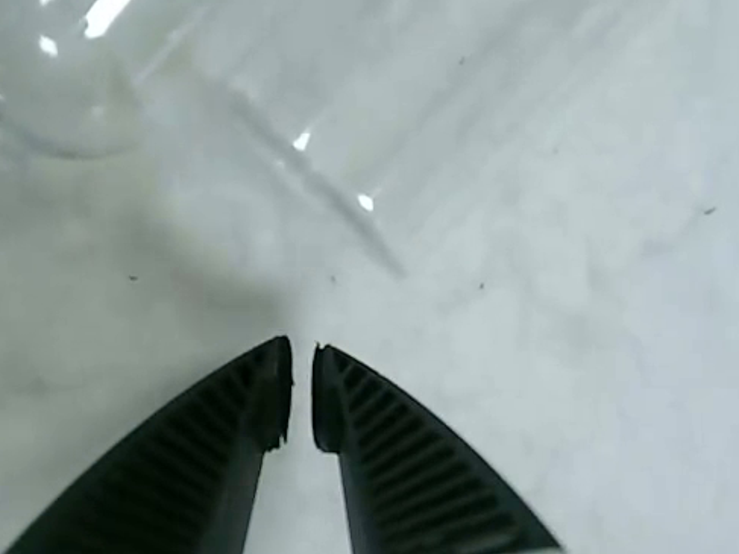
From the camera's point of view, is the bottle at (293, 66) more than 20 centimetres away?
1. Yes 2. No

2

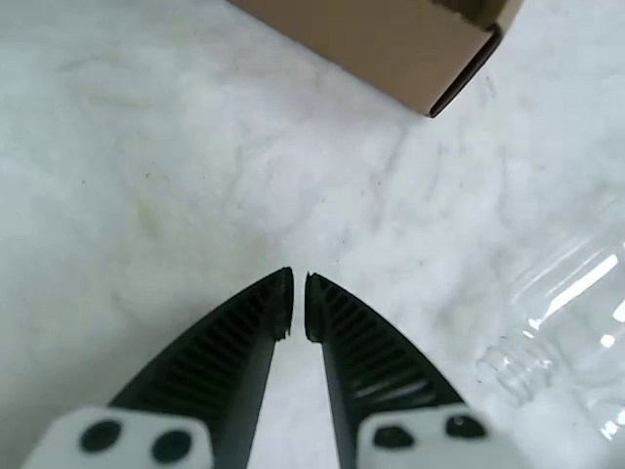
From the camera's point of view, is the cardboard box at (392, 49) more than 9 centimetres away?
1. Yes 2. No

1

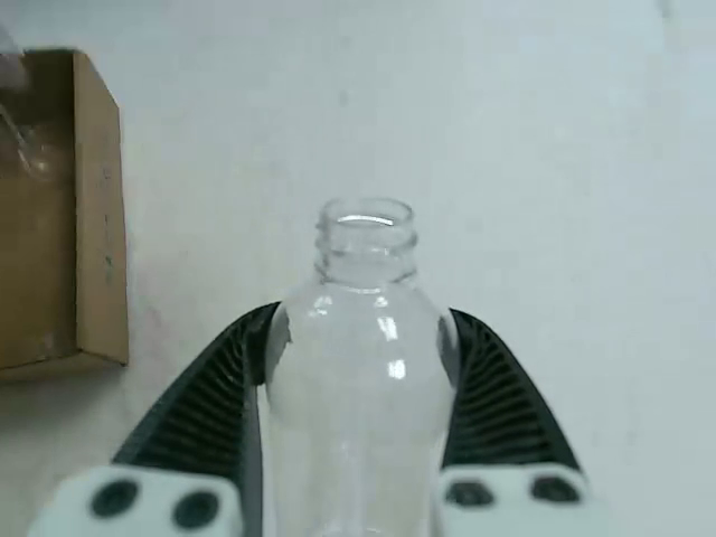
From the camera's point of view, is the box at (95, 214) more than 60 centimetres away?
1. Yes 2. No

2

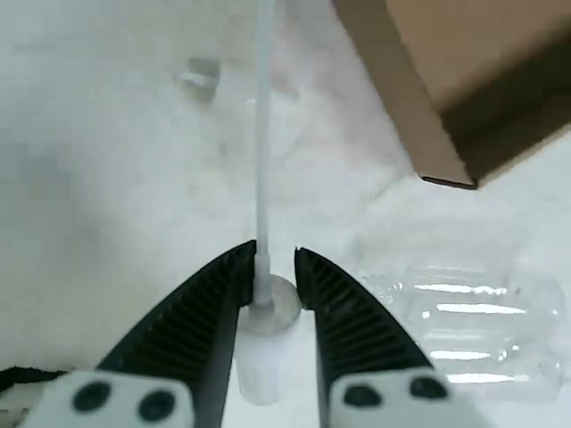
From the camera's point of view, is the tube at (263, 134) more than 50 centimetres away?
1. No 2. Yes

1

